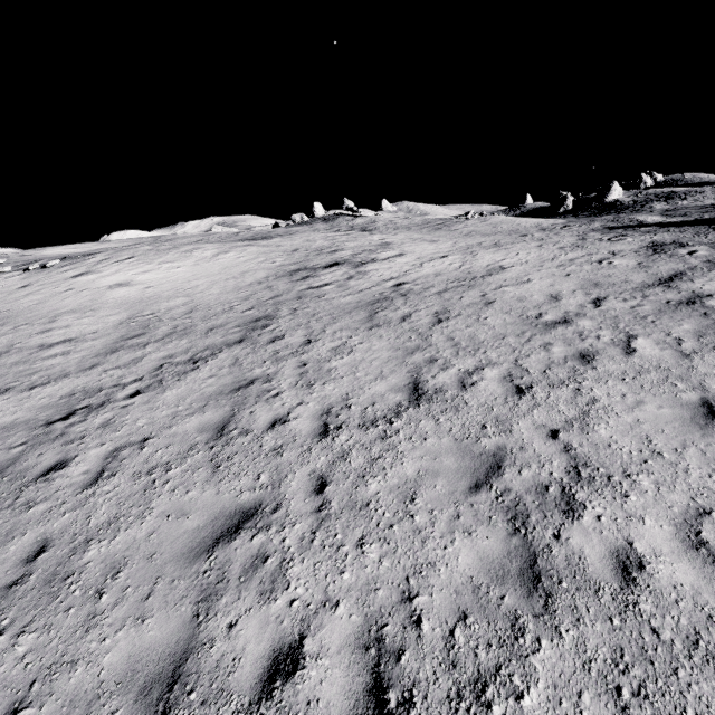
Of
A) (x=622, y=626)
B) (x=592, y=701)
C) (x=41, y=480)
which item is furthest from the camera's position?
(x=41, y=480)

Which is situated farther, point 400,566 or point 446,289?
point 446,289

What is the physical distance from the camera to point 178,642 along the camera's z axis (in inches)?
156

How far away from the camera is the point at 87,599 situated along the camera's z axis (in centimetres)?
448

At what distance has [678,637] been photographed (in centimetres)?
360

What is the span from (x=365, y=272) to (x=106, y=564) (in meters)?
14.5

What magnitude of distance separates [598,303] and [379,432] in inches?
352

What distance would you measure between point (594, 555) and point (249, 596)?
4246mm

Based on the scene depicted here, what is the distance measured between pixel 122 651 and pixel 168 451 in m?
3.37

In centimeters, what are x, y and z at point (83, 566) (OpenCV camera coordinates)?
(-375, 286, 488)

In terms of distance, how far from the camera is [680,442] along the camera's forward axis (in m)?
5.84

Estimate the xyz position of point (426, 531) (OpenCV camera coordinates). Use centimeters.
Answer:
(94, 237, 488)

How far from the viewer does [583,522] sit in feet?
15.7

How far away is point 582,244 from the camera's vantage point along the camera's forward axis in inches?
750

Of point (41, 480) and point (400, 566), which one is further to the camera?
point (41, 480)

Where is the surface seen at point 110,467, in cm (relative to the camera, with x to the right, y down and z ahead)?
(-455, 202, 658)

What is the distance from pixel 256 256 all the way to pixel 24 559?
17240mm

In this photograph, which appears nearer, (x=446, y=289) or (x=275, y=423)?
(x=275, y=423)

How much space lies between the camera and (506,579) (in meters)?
4.24

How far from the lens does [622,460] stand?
18.5 feet

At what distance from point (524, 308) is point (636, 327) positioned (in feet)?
9.51

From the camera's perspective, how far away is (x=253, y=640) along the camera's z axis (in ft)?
12.9

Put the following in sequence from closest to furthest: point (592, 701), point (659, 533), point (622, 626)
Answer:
point (592, 701) < point (622, 626) < point (659, 533)
